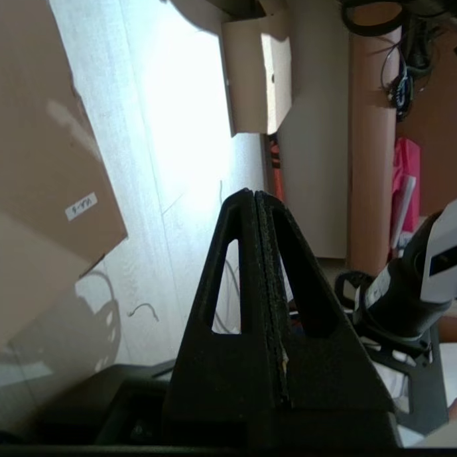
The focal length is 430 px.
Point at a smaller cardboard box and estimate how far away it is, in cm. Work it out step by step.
Position in the image: (259, 71)
Edge pixels: (253, 18), (262, 134)
Size in pixels = sqrt((262 - 253)^2 + (134 - 18)^2) = 116 px
True size: about 28.4 cm
Distance = focal length * true size / size in pixels = 430 * 28.4 / 116 = 105.3 cm
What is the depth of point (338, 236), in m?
1.550
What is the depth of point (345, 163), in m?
1.405
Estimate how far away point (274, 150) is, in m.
1.457
